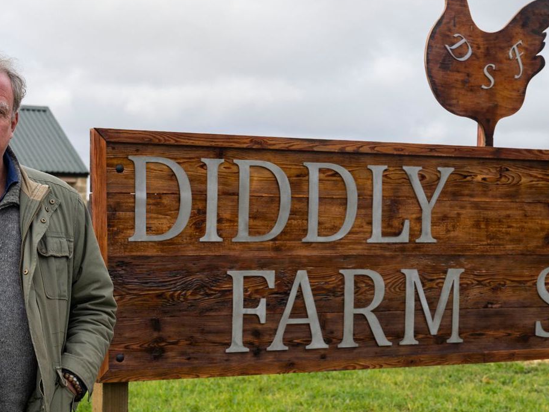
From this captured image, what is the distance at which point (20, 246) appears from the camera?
2.39 m

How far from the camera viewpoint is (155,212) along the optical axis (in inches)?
149

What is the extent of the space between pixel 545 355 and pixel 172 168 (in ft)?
7.89

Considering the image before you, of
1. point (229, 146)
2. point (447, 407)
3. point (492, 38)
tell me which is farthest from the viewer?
point (447, 407)

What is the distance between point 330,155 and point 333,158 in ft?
0.08

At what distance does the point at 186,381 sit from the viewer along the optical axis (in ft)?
25.7

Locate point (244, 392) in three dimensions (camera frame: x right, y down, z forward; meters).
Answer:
(-0.27, 1.68, 7.24)

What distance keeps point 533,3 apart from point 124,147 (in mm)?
2569

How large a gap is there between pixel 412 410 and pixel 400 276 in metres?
2.88

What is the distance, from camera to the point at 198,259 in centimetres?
386

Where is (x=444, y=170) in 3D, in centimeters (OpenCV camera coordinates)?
(91, -19, 430)

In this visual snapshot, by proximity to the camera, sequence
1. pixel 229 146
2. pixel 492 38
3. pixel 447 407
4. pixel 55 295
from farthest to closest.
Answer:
1. pixel 447 407
2. pixel 492 38
3. pixel 229 146
4. pixel 55 295

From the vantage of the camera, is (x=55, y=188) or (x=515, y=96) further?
(x=515, y=96)

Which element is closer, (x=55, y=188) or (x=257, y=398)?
(x=55, y=188)

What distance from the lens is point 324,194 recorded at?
4071 mm

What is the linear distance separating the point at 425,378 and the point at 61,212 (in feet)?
20.5

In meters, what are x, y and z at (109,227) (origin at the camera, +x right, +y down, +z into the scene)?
(-0.76, 0.10, 3.70)

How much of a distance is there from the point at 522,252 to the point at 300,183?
1.39 m

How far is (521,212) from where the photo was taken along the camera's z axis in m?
4.47

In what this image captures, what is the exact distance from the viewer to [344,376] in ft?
26.7

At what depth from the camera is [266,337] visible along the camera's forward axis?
4.00 metres

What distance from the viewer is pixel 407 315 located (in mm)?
4247

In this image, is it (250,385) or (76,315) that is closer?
(76,315)
